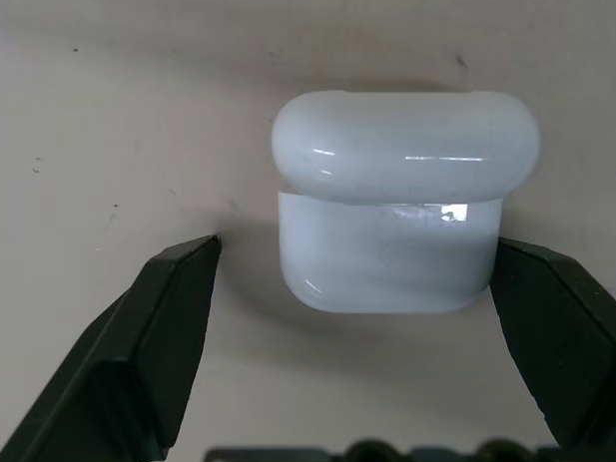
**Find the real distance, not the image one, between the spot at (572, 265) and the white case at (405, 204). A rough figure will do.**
3 centimetres

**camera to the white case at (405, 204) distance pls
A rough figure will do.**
7 centimetres

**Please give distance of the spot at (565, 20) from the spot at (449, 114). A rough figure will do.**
4 centimetres

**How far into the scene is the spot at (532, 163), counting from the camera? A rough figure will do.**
7 centimetres

